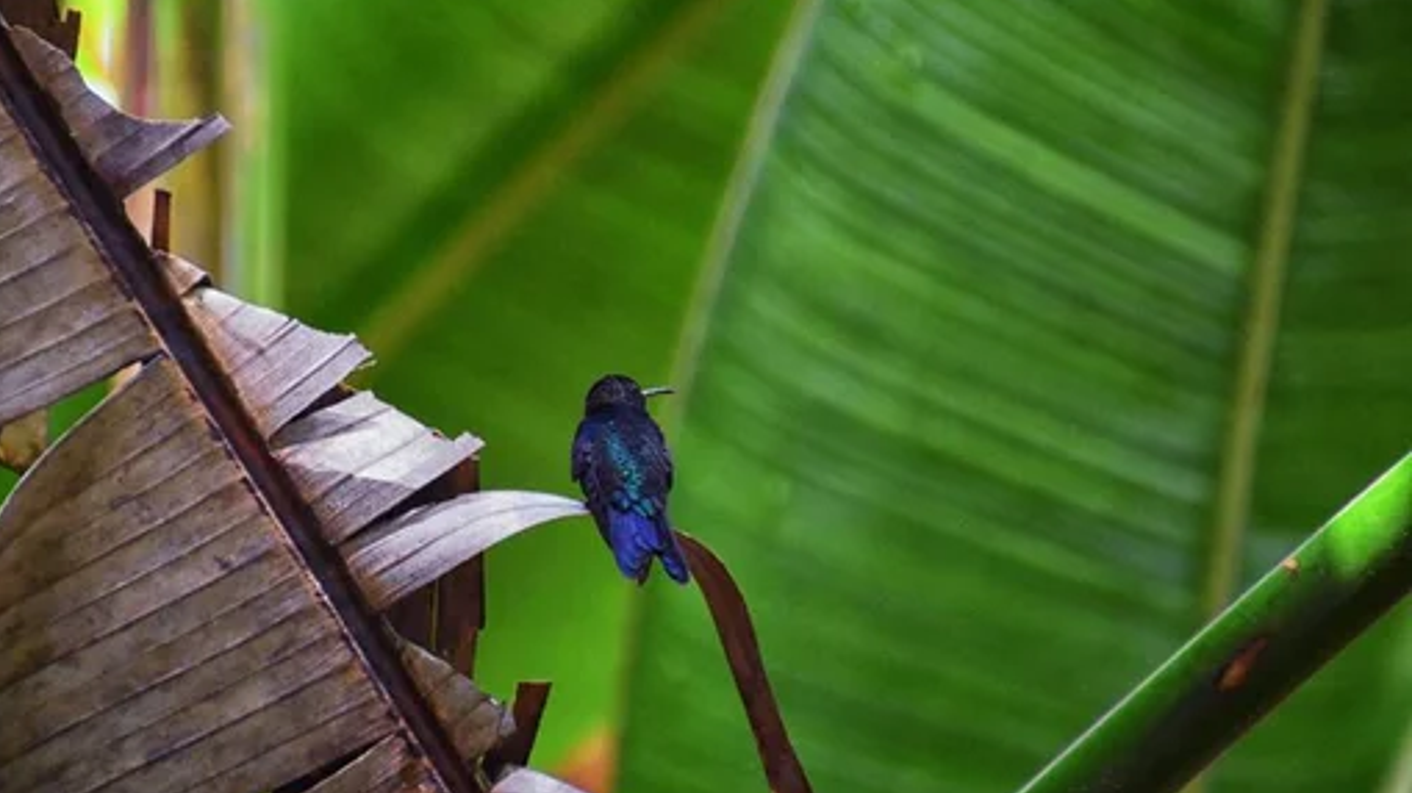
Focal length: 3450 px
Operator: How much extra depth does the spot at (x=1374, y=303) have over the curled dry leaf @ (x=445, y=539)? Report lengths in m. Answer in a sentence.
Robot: With the curled dry leaf @ (x=445, y=539) set to zero depth, the spot at (x=1374, y=303) sits at 0.44 m.
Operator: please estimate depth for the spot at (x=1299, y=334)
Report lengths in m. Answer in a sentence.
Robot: In this image, the depth of the spot at (x=1299, y=334) is roughly 1.86 m.
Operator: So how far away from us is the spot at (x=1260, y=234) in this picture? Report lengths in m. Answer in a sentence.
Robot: The spot at (x=1260, y=234) lies at roughly 1.88 m from the camera.
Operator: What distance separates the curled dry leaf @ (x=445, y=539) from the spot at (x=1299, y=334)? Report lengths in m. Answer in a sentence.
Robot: From the curled dry leaf @ (x=445, y=539) to the spot at (x=1299, y=334) it is 0.63 m.
